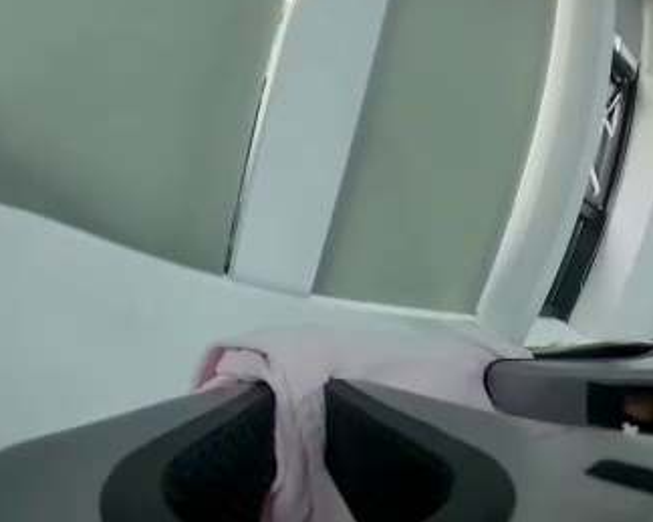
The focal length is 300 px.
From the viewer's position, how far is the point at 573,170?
0.886m

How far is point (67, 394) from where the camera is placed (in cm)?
52.8

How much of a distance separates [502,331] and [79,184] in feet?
4.934

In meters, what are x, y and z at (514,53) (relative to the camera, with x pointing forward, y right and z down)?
(0.867, 0.691, -0.722)

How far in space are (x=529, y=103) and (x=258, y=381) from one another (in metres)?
1.311

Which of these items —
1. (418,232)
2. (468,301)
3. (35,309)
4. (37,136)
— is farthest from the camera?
(468,301)

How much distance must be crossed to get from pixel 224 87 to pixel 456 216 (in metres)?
0.854

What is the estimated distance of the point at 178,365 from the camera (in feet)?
2.141

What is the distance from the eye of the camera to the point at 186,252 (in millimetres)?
823

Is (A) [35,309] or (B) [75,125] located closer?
(A) [35,309]

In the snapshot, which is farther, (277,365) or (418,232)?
(418,232)

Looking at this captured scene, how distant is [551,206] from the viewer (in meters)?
0.962

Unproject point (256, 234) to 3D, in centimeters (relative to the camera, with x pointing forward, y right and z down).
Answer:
(70.4, -16.4, -6.1)

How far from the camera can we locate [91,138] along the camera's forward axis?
2.084 ft

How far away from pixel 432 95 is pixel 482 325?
0.895 m

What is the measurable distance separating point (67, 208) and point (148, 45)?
503 mm

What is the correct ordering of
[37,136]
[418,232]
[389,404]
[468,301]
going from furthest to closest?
[468,301] → [418,232] → [37,136] → [389,404]

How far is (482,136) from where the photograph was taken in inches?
37.43

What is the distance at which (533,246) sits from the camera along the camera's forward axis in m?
1.022

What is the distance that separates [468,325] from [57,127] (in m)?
1.529

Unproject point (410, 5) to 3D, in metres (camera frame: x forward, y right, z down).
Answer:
(0.728, 0.268, -0.758)

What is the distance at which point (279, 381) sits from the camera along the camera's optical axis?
10.8 cm

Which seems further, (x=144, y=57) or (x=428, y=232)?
(x=428, y=232)
